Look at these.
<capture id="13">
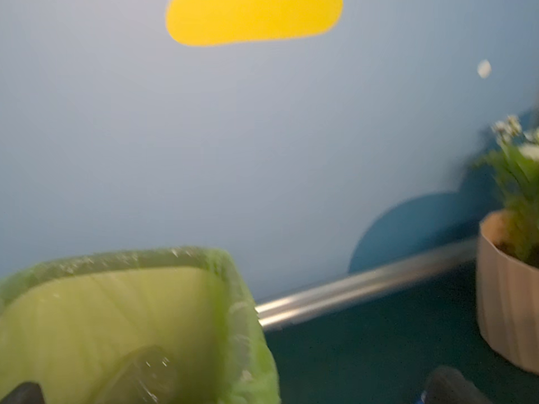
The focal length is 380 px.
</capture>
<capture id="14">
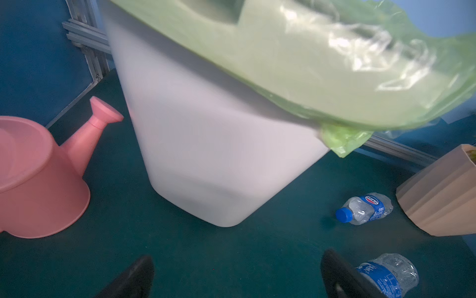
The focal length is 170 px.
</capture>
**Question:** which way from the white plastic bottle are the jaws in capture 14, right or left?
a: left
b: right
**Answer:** a: left

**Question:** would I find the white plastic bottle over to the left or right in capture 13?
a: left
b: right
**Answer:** a: left

